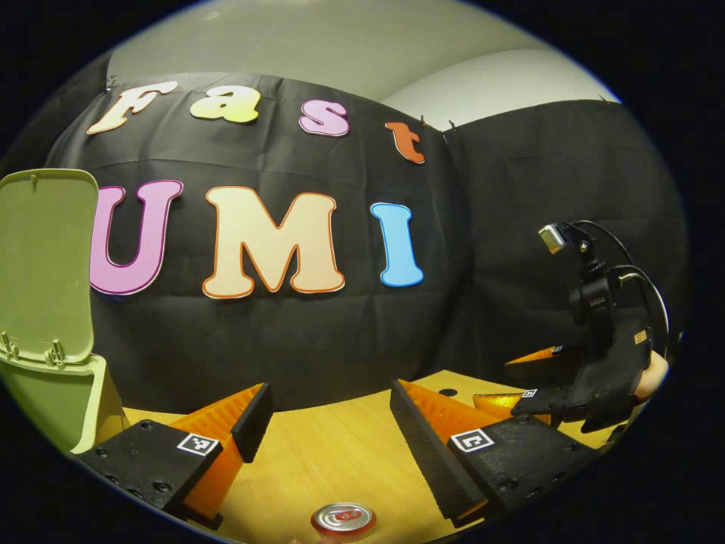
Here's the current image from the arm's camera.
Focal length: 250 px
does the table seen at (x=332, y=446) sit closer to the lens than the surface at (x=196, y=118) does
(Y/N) Y
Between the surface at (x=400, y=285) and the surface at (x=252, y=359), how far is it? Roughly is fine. ~46 centimetres
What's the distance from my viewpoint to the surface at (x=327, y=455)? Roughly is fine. ~33 centimetres
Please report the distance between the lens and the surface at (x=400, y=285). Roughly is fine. ~70 centimetres
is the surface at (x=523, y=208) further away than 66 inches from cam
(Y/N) N
